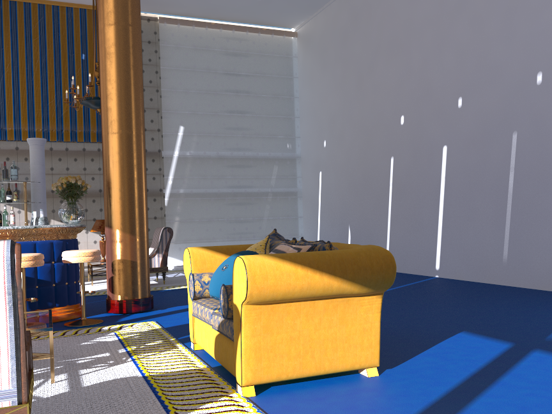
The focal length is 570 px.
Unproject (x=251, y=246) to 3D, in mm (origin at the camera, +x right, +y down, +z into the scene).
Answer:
(-190, 305, 4387)

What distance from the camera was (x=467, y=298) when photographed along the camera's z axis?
682cm

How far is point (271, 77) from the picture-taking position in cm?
1408

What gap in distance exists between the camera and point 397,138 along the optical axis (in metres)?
10.4

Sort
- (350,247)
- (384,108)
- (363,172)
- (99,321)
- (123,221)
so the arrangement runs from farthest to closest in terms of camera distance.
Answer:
(363,172) > (384,108) > (123,221) > (99,321) > (350,247)

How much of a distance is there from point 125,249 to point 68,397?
3.32m

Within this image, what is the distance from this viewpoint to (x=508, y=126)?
7.83 metres

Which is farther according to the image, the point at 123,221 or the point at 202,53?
the point at 202,53

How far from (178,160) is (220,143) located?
3.60 ft

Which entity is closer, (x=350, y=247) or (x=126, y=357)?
(x=350, y=247)

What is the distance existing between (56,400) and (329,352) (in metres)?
1.65

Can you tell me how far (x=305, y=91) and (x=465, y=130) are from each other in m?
5.97

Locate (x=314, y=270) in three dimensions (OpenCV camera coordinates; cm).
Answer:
(22, 37, 329)

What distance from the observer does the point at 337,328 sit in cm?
350

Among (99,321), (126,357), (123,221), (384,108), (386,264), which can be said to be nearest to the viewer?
(386,264)

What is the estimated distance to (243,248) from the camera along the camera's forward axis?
189 inches

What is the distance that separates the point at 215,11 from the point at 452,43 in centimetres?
620

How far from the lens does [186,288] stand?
29.8 feet

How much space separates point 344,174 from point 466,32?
14.2 ft

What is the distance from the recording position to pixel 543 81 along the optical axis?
7.27 m

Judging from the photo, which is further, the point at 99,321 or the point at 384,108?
the point at 384,108

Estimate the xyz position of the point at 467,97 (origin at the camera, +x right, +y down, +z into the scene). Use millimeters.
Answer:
(2915, -1669, 8601)

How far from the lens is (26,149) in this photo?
12.1 metres
